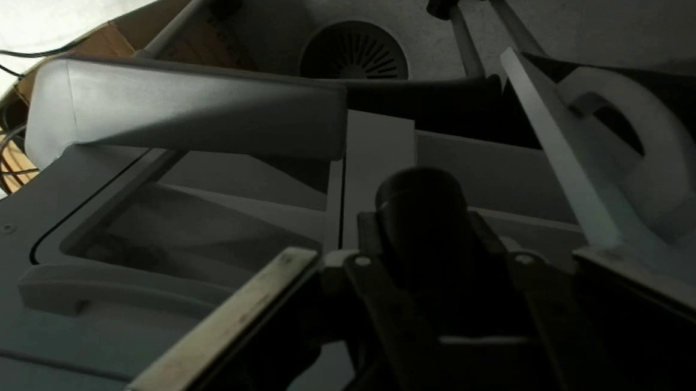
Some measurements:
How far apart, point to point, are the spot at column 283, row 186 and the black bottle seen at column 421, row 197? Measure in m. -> 0.193 m.
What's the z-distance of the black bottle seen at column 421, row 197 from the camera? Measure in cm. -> 14.9 cm.
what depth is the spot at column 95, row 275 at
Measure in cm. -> 20.5 cm.
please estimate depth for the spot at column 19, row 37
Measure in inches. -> 40.6 in.
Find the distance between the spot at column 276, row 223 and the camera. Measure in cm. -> 29.7 cm.
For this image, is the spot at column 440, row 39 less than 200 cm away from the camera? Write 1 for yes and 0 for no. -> 1
